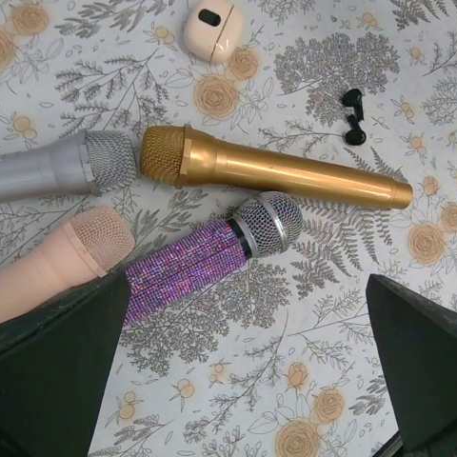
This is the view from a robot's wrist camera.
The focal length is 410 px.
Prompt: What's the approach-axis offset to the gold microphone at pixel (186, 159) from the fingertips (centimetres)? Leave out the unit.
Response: 15.0

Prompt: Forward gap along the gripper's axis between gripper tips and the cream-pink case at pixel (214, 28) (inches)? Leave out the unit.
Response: 10.4

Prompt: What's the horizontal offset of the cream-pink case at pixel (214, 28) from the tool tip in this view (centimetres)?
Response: left by 2.9

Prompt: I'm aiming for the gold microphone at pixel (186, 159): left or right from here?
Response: left

